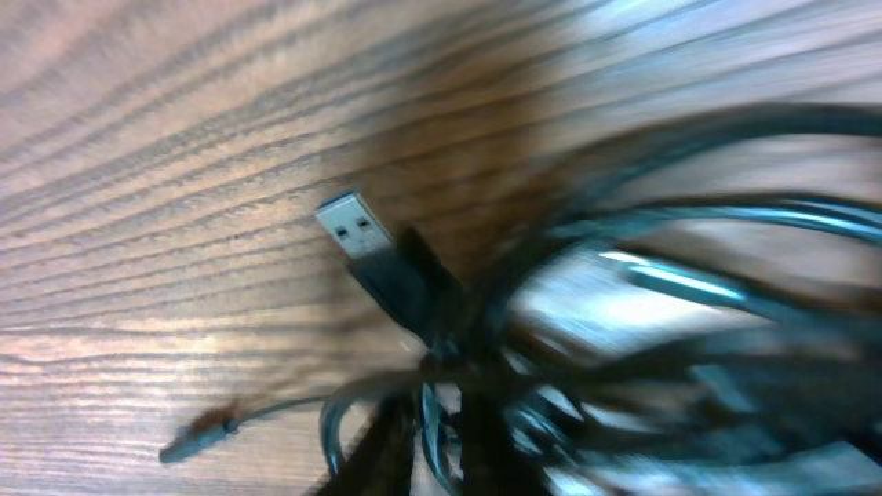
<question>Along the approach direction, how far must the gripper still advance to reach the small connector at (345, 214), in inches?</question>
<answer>1.5 in.</answer>
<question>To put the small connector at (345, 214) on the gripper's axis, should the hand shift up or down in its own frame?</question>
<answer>Up.</answer>
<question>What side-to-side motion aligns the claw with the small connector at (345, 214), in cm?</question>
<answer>Left 2.4 cm.</answer>
